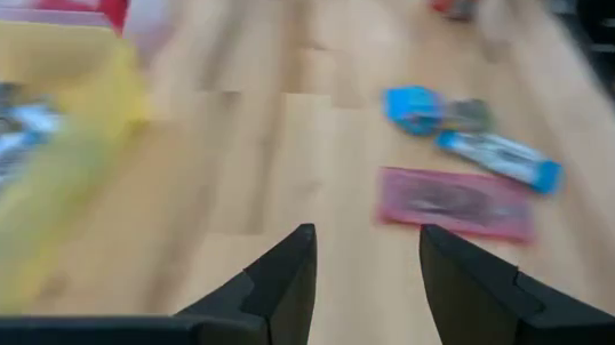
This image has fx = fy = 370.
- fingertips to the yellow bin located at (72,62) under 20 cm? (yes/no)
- no
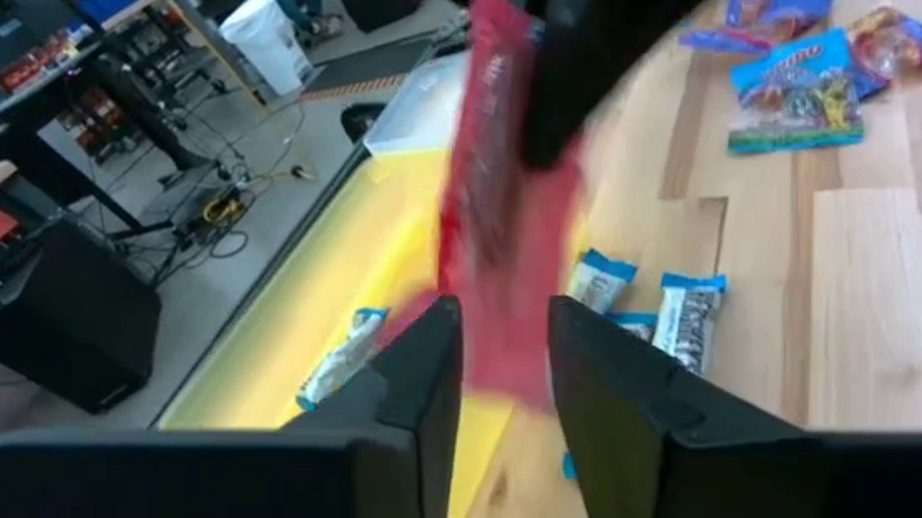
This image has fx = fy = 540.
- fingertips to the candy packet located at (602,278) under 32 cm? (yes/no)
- yes
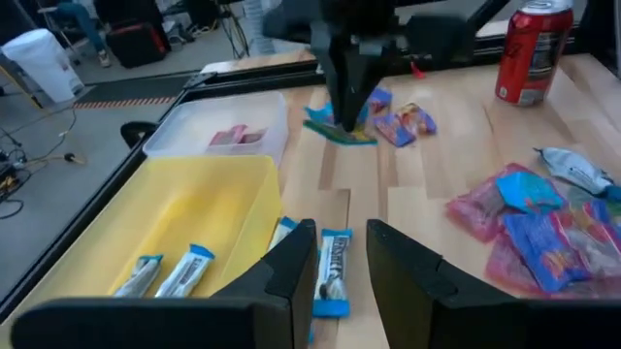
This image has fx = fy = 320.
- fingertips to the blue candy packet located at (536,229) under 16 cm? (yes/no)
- no
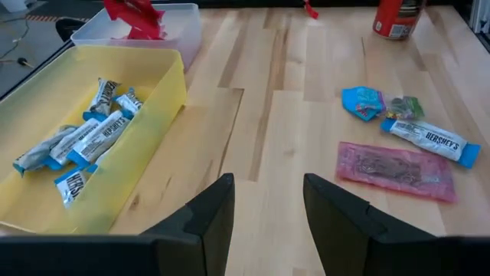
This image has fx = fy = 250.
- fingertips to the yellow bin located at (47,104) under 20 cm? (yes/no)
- no
